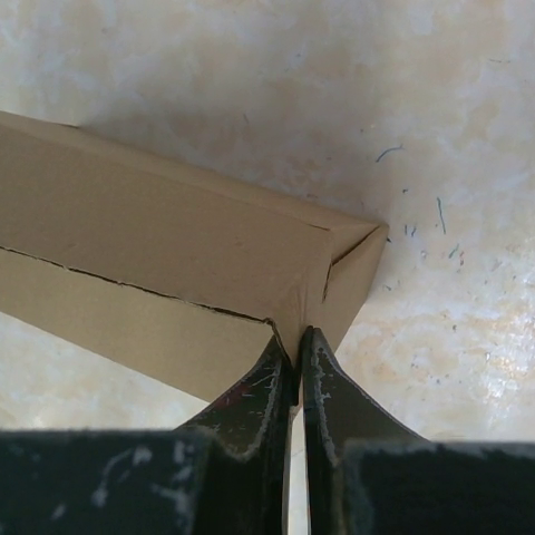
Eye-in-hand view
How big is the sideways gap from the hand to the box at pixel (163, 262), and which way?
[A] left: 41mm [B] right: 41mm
A
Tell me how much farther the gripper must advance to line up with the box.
15mm
